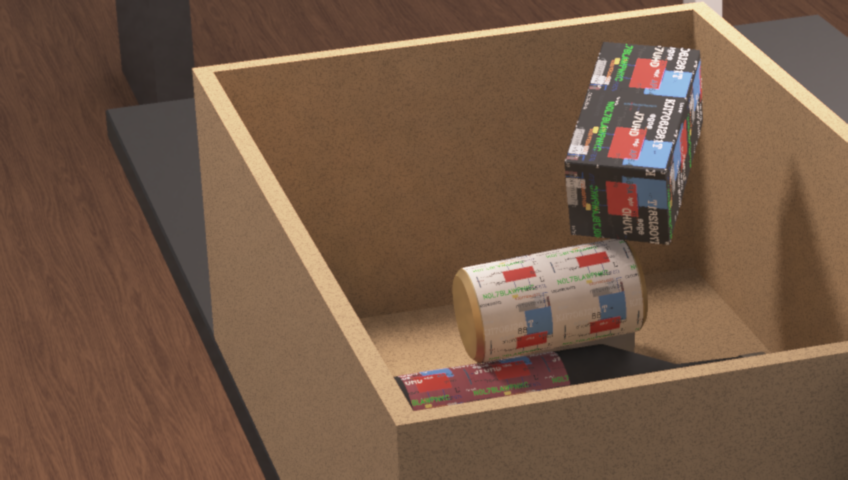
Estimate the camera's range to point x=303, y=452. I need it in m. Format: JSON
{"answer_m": 1.75}
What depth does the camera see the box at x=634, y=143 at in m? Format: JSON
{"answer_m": 1.81}
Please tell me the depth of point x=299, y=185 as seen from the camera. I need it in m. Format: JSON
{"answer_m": 2.03}
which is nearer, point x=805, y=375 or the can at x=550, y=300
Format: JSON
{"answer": "point x=805, y=375"}
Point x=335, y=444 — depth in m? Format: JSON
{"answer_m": 1.63}
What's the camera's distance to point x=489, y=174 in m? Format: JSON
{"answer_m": 2.07}
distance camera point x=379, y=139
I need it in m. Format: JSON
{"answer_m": 2.03}
